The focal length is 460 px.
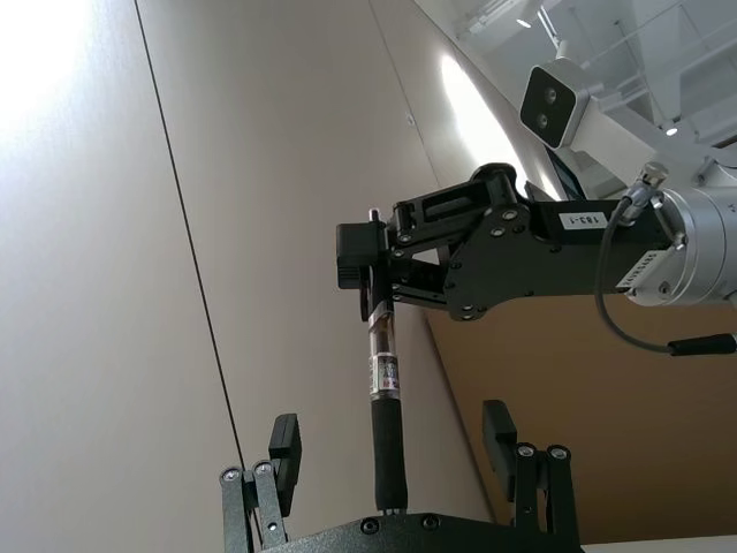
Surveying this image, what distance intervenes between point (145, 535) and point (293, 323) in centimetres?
32.5

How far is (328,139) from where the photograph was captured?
0.976 m

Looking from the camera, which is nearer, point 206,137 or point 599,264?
point 599,264

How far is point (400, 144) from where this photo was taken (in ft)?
4.184

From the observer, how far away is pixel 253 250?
2.245 feet

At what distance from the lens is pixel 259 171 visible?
758 mm

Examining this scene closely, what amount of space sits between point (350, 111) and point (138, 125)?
23.69 inches

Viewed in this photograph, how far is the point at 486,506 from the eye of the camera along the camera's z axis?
0.992m

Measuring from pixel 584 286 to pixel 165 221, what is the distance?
1.709 feet

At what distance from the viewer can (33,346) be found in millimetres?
449

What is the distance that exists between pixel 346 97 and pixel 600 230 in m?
0.998

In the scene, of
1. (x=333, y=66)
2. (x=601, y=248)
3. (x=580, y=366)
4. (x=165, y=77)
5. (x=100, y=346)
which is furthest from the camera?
(x=333, y=66)

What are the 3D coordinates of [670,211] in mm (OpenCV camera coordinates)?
(141, -27, 211)

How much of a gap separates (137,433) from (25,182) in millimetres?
292

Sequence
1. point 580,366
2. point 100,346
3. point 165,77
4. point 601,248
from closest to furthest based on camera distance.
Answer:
point 601,248 → point 100,346 → point 165,77 → point 580,366

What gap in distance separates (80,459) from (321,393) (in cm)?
34.3

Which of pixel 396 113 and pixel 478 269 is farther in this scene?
pixel 396 113

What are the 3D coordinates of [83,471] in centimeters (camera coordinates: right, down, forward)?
(-28.2, 19.9, 44.1)

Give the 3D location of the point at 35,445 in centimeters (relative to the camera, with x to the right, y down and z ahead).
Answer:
(-31.4, 16.4, 42.1)

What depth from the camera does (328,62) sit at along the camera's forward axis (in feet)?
3.627

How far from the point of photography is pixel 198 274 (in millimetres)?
597

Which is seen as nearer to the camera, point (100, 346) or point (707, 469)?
point (100, 346)

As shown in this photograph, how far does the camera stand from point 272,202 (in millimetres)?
758
